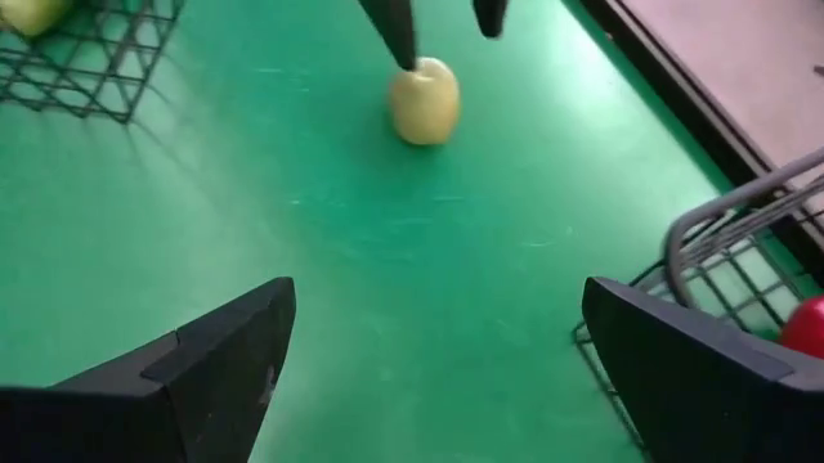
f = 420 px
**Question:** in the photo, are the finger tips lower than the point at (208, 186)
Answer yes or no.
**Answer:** Yes.

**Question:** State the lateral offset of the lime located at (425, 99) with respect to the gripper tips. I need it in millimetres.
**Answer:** 3 millimetres left.

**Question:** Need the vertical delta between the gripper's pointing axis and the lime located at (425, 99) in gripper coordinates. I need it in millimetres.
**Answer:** 43 millimetres up.

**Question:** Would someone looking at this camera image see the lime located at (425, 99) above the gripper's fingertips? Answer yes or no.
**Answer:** Yes.

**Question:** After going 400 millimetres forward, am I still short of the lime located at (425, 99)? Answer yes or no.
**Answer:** No.

